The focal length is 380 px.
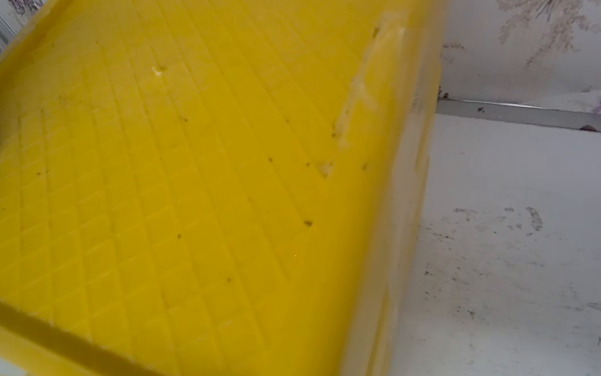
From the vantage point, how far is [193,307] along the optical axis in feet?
0.292

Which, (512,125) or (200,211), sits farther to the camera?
(512,125)

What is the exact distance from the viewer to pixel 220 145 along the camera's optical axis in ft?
0.375

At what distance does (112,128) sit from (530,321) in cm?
29.3

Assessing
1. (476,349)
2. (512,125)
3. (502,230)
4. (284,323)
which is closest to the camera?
(284,323)

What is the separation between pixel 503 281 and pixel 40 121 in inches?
12.19

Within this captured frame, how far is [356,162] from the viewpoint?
0.315ft

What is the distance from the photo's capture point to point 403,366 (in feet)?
0.900

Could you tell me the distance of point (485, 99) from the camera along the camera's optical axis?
422mm

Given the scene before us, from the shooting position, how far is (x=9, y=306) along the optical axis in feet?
0.324

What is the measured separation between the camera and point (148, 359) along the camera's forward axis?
0.084 meters

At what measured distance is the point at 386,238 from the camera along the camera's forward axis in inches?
4.42

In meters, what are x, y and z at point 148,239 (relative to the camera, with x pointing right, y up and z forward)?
(-0.042, -0.013, 0.102)

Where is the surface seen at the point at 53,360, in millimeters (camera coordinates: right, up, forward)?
(-60, -39, 85)

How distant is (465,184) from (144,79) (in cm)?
29.2

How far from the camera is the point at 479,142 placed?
14.59 inches

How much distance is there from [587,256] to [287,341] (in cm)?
30.8

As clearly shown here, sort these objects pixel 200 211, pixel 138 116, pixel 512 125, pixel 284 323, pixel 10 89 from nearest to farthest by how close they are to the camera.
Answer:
1. pixel 284 323
2. pixel 200 211
3. pixel 138 116
4. pixel 10 89
5. pixel 512 125

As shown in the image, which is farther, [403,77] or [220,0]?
[220,0]

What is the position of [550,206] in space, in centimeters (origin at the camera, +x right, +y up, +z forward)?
(20.0, -1.6, 32.4)

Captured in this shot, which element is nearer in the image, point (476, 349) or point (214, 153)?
point (214, 153)

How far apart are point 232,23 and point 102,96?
2.18 inches
